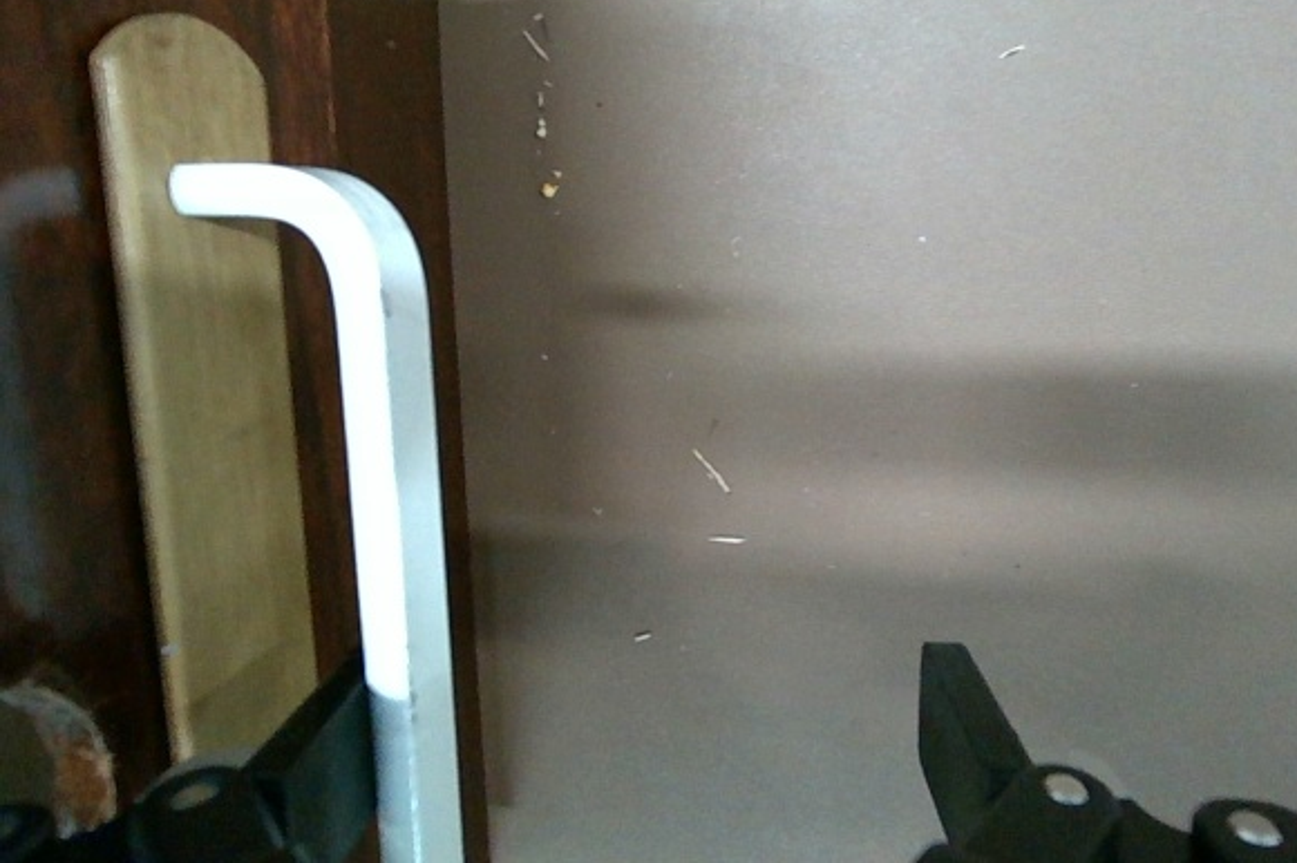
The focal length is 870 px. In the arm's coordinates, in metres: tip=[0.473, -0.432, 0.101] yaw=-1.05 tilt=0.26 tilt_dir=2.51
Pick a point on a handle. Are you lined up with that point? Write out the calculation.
Handle: pixel (394, 439)
Going straight down, the gripper lands at: (774, 469)
Offset right in the image ≈ -0.027 m
Offset up in the image ≈ 0.055 m
Image right, in the arm's axes = (cos(yaw), sin(yaw)) = (cos(-1.05), sin(-1.05)) = (0.498, -0.867)
Image up, in the arm's axes = (-sin(yaw), cos(yaw)) = (0.867, 0.498)
Move = offset right × image right + offset up × image up = -0.027 × (0.498, -0.867) + 0.055 × (0.867, 0.498) = (0.034, 0.051) m
Target = tip + move = (0.473, -0.432) + (0.034, 0.051) = (0.507, -0.381) m
Length of the move = √(0.034² + 0.051²) = 0.061 m
Lined up (within 0.02 m)? 0.061 ≥ 0.02, so no
